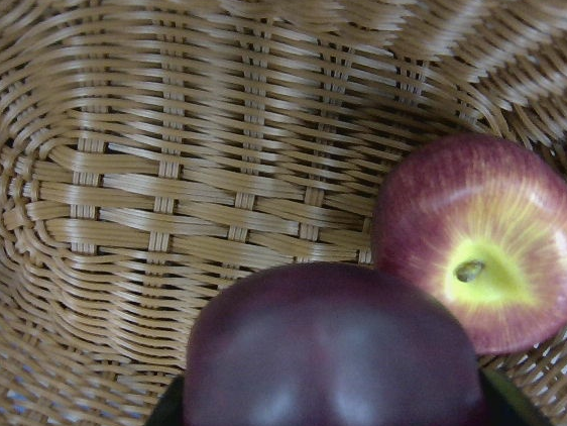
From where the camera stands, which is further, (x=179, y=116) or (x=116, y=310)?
(x=116, y=310)

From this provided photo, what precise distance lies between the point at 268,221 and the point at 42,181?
98 millimetres

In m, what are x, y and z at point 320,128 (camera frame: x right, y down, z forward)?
(0.016, -0.036, 0.197)

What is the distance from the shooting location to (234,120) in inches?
7.66

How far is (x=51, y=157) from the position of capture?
0.202 meters

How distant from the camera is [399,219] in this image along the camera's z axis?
0.528ft

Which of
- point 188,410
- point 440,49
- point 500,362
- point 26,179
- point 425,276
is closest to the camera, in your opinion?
point 188,410

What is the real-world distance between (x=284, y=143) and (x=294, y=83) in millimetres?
25

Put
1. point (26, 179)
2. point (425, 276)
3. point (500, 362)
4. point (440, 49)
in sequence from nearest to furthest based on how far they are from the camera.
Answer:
point (425, 276) < point (440, 49) < point (26, 179) < point (500, 362)

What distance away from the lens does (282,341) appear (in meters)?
0.133

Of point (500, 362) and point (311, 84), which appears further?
point (500, 362)

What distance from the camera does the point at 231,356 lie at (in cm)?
13.3

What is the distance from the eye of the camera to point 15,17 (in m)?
0.180

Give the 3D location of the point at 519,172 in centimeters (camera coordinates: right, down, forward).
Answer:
(7.7, -1.3, 14.9)

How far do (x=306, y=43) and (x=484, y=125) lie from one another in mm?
84

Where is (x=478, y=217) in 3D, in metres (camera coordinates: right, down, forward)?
(0.064, 0.001, 0.150)

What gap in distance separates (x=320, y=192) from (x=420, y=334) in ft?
0.282

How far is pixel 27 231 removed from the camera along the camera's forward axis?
8.28 inches

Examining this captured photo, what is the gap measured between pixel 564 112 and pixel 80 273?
216mm

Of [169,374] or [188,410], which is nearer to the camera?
[188,410]

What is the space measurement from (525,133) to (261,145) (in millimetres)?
113

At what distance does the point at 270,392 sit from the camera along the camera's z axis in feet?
0.420

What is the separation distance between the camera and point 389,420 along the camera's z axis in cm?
12.7
